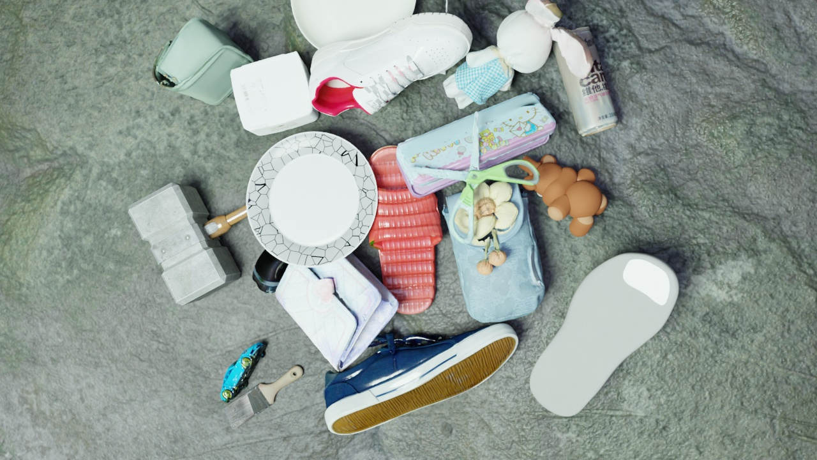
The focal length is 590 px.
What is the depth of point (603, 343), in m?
0.765
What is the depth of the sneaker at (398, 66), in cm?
77.5
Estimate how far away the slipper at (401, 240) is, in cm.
82.5
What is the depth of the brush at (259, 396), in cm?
91.0
